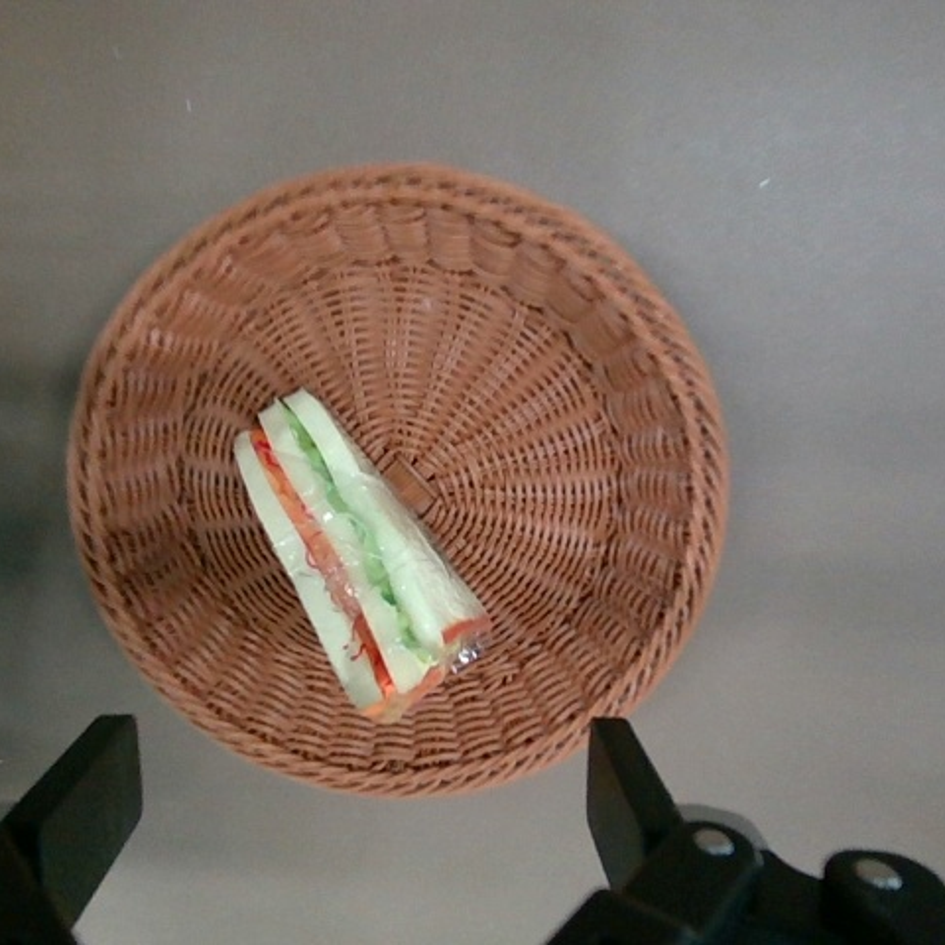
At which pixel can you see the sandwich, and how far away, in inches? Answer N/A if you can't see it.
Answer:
[365, 558], 12.0in
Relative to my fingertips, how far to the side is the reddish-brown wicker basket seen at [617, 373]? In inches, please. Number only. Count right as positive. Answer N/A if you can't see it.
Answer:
3.9
